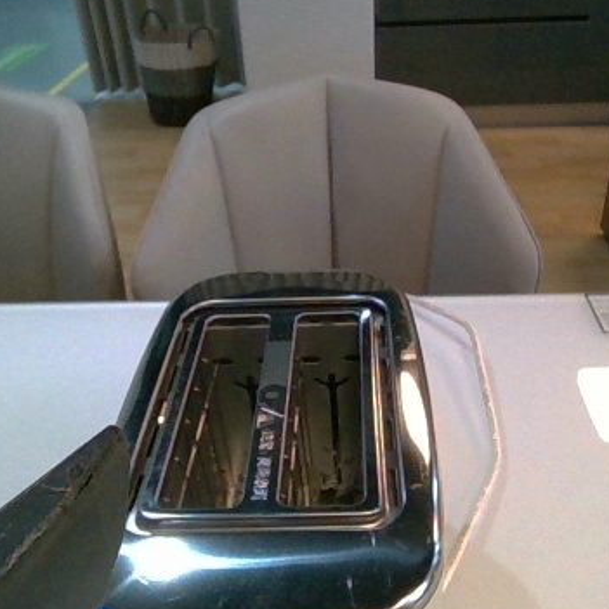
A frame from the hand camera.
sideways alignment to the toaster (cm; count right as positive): -3.7
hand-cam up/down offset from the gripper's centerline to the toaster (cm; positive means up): -15.3
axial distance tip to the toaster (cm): 10.1
